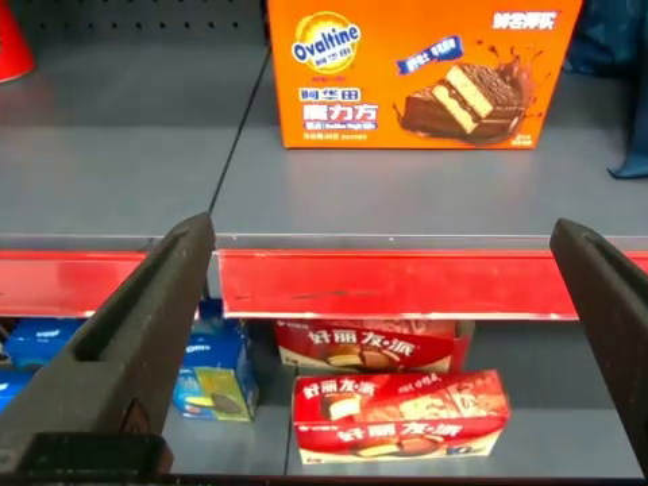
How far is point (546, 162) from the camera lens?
11.11 inches

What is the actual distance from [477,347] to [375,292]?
1.501 ft

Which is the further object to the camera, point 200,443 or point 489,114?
point 200,443

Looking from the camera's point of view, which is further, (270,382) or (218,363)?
(270,382)

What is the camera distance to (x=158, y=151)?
1.036 ft

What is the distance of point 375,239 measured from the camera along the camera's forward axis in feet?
0.785

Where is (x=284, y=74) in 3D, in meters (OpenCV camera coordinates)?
(-0.024, -0.104, 0.273)

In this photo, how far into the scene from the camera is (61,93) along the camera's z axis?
39.4 centimetres

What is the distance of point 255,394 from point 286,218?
0.412 metres

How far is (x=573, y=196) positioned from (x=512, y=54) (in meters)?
0.093

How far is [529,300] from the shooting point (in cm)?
24.0

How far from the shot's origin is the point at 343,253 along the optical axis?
0.238 metres

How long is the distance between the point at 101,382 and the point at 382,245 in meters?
0.182

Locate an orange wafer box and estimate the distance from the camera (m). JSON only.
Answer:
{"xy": [421, 72], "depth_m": 0.264}

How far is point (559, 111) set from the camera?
33.0 centimetres

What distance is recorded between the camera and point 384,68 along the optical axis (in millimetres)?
265

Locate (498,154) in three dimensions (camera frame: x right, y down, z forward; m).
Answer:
(0.121, -0.061, 0.292)

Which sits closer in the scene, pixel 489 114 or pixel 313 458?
pixel 489 114
